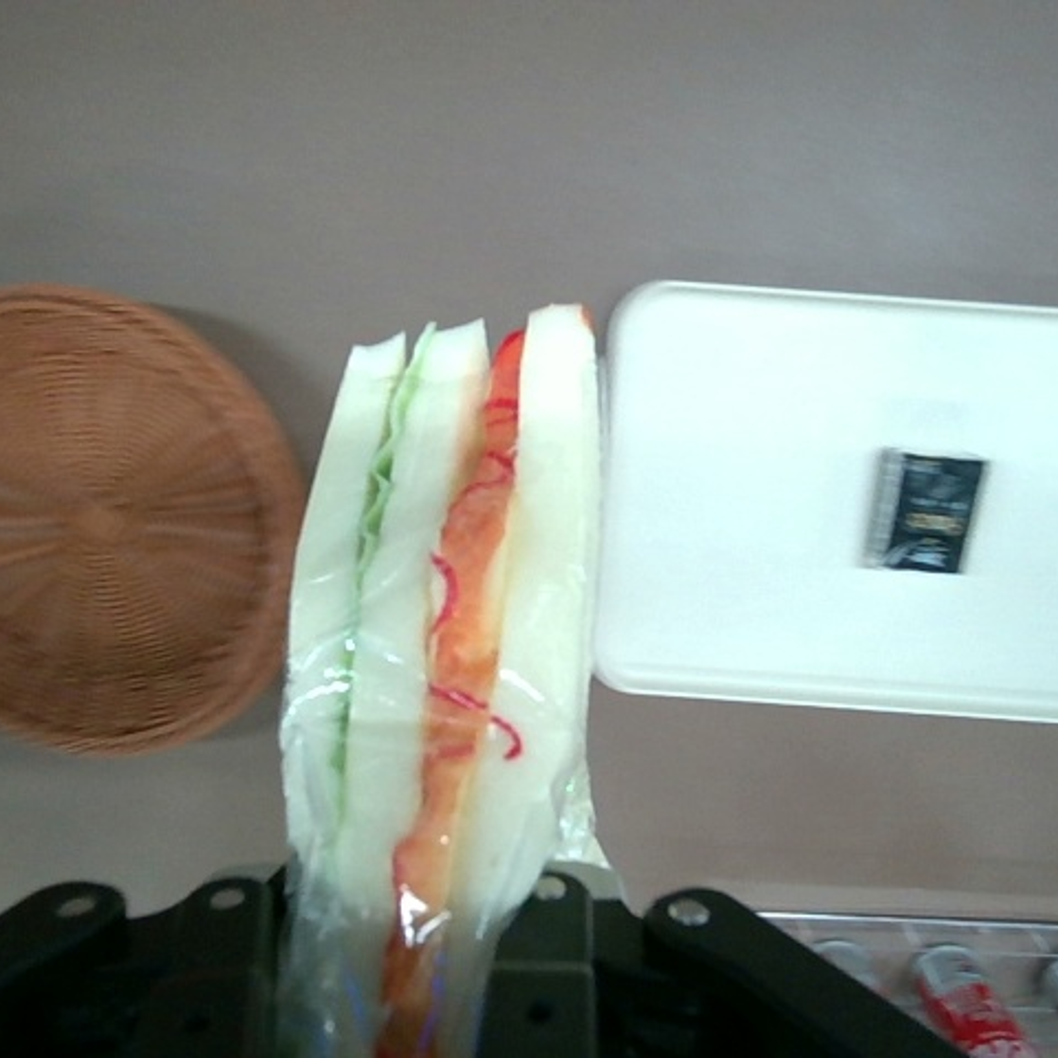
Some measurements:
**Question:** Please work out how wide the small dark packet is.
**Answer:** 2.5 inches

**Question:** Locate the round reddish-brown basket and estimate the distance from the camera (inches).
**Answer:** (54, 519), 22.0 inches

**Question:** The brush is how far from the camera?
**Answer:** not visible

**Question:** Locate the sandwich and estimate the distance from the camera (inches).
**Answer:** (450, 640), 5.2 inches

